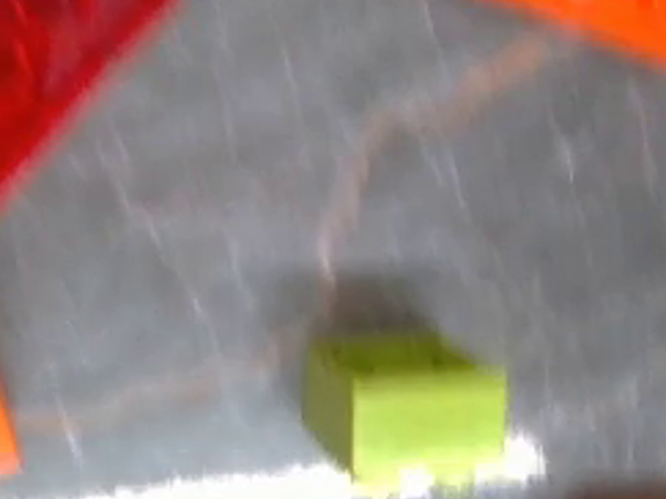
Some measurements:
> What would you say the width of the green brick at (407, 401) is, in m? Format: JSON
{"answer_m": 0.042}
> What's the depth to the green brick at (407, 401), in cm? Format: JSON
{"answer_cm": 20.2}
